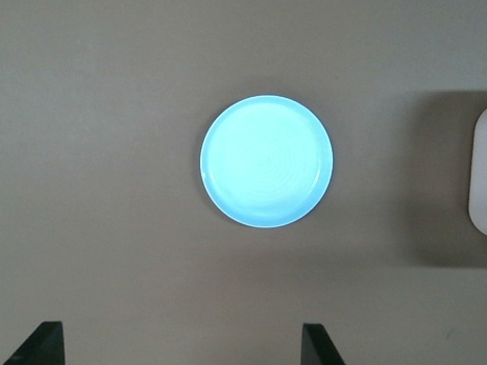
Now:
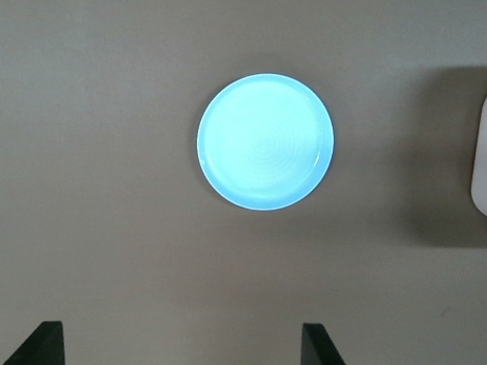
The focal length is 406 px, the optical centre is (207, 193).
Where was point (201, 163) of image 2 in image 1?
[205, 181]
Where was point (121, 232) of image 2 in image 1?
[123, 249]
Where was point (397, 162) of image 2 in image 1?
[395, 181]
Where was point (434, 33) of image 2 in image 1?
[425, 60]
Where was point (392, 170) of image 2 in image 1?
[390, 189]
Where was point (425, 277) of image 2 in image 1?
[428, 298]
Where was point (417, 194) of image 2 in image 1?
[416, 213]
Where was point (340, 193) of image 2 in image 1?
[340, 212]
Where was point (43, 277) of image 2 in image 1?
[43, 296]
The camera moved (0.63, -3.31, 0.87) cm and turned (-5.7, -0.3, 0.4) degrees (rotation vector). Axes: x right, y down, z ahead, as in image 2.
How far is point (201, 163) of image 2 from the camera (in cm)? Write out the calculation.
In image 1: (205, 181)
Lens distortion: small
With the camera's turn undone = (205, 181) rotated by (5.7, 0.3, -0.4) degrees = (207, 140)
Disparity in y = 140 − 163 = -23 px
Pixels from centre = 140 − 193 = -53 px
Depth = (focal length × move down − pixels from centre × move ahead) / disparity = (406 × (-3.31) − (-53) × 0.87) / (-23) = (-1343.86 − (-46.11)) / (-23) = -1297.75 / (-23) = 56.4 cm
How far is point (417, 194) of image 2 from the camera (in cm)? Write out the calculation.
In image 1: (416, 213)
Lens distortion: small
With the camera's turn undone = (416, 213) rotated by (5.7, 0.3, -0.4) degrees = (419, 171)
Disparity in y = 171 − 194 = -23 px
Pixels from centre = 171 − 193 = -22 px
Depth = (focal length × move down − pixels from centre × move ahead) / disparity = (406 × (-3.31) − (-22) × 0.87) / (-23) = (-1343.86 − (-19.14)) / (-23) = -1324.72 / (-23) = 57.6 cm
